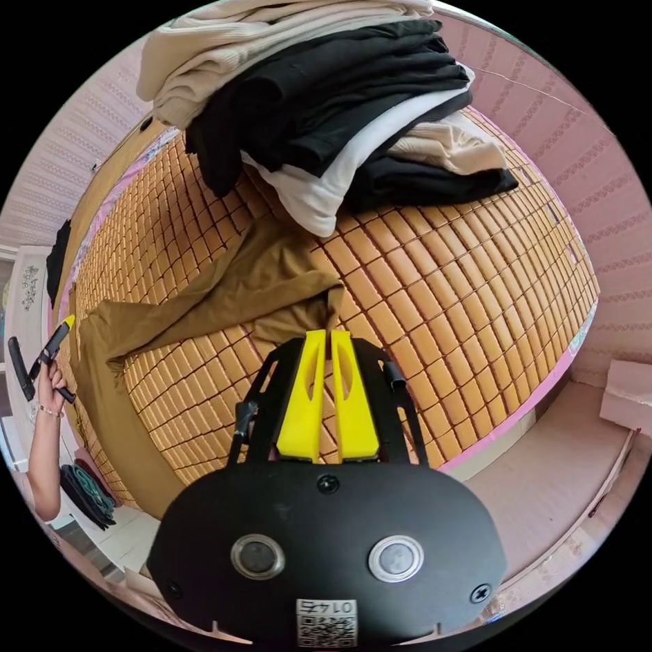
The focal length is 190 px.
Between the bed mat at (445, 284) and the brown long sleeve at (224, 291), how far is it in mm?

243 mm

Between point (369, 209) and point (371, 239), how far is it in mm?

33 mm

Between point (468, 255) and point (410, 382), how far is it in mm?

154 mm

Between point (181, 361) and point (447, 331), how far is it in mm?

329 mm

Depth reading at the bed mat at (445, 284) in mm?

177 mm

